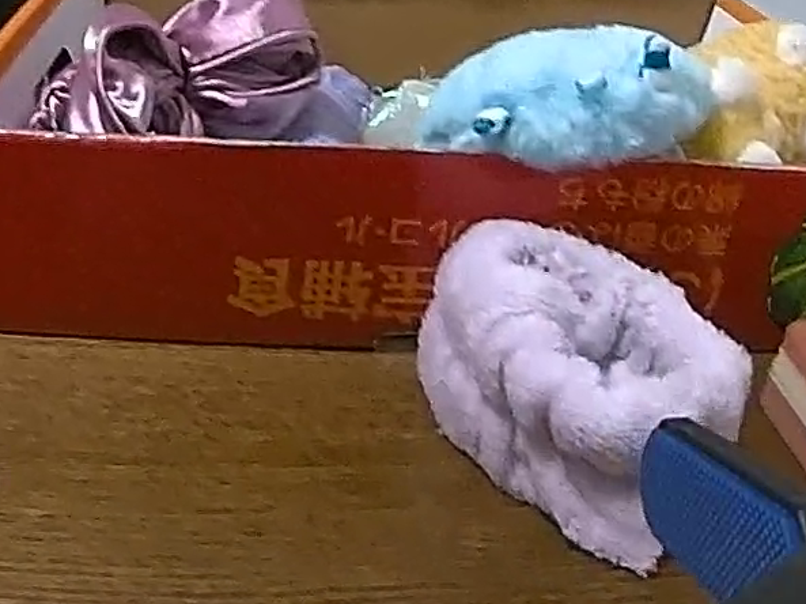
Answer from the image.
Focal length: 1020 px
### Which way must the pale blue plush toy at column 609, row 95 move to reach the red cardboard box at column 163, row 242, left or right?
Left.

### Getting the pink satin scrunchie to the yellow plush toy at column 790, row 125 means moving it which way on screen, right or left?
Right.

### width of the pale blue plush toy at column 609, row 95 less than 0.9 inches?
Nope.

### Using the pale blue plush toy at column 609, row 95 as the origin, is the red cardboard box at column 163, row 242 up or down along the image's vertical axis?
Down.

